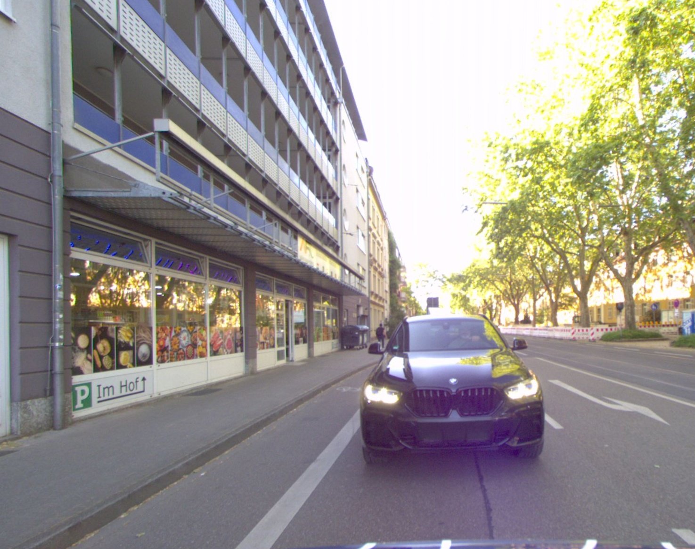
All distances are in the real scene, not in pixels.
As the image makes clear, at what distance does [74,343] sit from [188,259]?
3645 millimetres

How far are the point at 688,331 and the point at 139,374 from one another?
3080cm

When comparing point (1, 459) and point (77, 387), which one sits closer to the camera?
point (1, 459)

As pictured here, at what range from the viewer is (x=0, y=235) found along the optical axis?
20.3 feet

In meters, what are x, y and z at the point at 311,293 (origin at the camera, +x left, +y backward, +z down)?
(1.24, -19.25, 0.88)

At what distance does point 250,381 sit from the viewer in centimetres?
1237

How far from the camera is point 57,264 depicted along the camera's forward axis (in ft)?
22.6

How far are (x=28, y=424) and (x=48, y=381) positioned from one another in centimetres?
54

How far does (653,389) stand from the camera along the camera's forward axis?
27.3 feet

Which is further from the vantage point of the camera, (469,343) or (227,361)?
(227,361)

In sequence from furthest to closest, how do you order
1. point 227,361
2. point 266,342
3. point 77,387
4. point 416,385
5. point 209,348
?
point 266,342, point 227,361, point 209,348, point 77,387, point 416,385

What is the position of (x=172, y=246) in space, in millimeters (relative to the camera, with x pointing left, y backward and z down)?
(3196, -9530, -481)

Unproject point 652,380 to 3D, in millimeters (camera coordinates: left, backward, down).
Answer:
(-8141, -9700, 2739)

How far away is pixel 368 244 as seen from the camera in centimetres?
3765

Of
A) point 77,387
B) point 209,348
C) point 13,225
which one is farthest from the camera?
point 209,348

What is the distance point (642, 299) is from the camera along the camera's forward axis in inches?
1876

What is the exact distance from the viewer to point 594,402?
752cm

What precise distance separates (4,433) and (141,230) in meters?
3.67

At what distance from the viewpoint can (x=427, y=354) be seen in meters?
6.51

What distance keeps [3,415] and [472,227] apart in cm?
7629

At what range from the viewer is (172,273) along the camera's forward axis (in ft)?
37.3

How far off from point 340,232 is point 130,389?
1854 centimetres

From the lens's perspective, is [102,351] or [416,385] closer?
[416,385]
